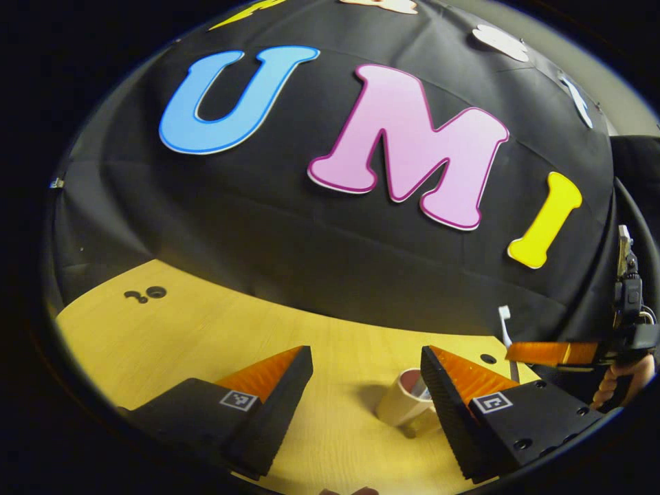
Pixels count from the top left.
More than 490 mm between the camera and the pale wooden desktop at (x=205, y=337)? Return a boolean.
False

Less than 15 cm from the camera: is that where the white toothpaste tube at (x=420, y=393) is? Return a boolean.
False

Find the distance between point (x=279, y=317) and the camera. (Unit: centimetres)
45.7 cm from the camera.

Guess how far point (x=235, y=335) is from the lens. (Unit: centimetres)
Somewhere near 35.9 cm.

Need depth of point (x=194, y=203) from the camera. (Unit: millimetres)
411 mm or so.

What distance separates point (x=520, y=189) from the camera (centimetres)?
It's 35.0 cm away.

